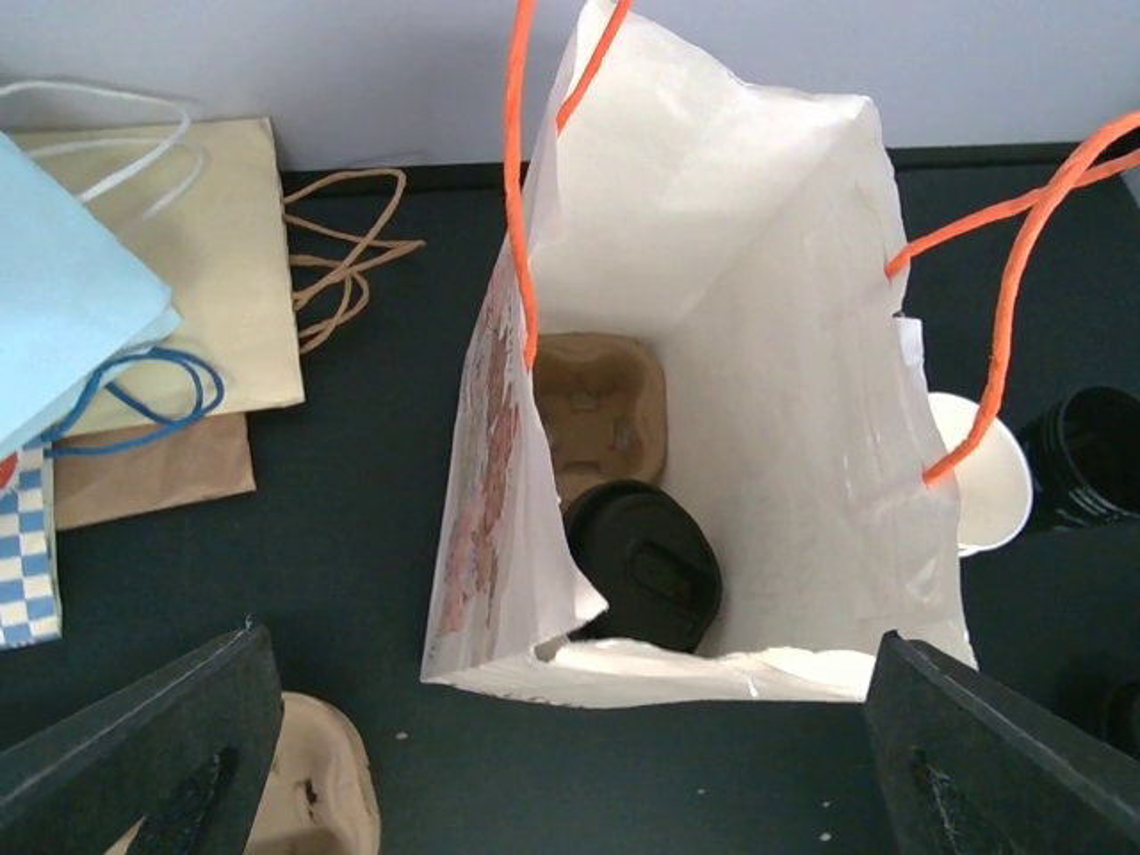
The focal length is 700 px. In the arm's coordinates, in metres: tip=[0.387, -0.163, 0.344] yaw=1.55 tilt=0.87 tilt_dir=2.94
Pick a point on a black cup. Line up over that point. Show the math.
Black cup: pixel (1078, 480)
Where the gripper would land: (461, 719)
Gap right in the picture ~ 0.347 m
Gap up in the picture ~ 0.131 m
Picture right, in the arm's axes = (cos(yaw), sin(yaw)) = (cos(1.55), sin(1.55)) = (0.021, 1.000)
Picture up, in the arm's axes = (-sin(yaw), cos(yaw)) = (-1.000, 0.021)
Move = gap right * picture right + gap up * picture up = 0.347 * (0.021, 1.000) + 0.131 * (-1.000, 0.021) = (-0.124, 0.350) m
Goal = tip + move = (0.387, -0.163) + (-0.124, 0.350) = (0.263, 0.187) m
Distance to move = sqrt((-0.124)**2 + 0.350**2) = 0.371 m
Lined up before the move (within 0.02 m)? 0.371 >= 0.02, so no
